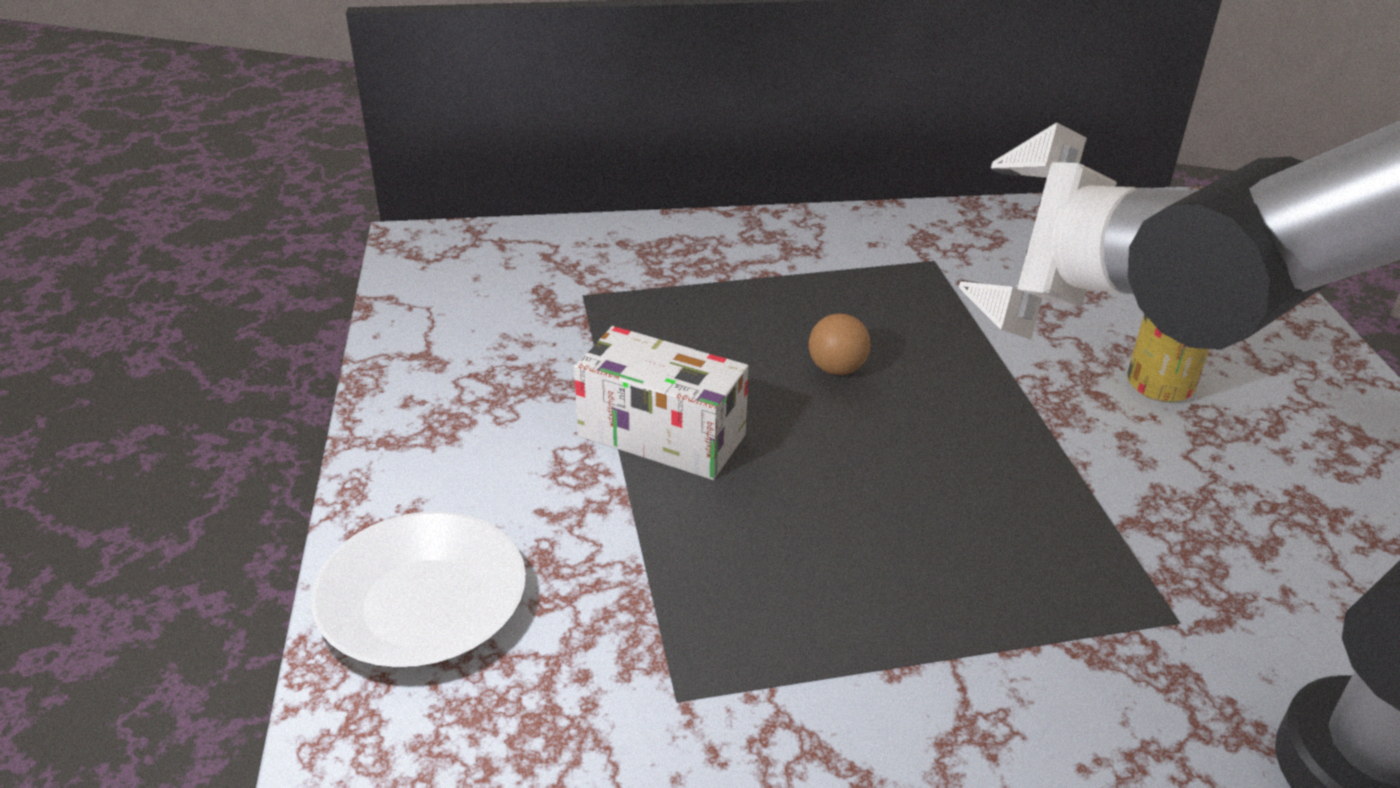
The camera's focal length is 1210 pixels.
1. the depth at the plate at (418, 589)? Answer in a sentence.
I'd say 35.6in.
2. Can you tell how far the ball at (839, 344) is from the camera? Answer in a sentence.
That's 43.0in.
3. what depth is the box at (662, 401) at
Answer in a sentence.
It's 38.8in away.
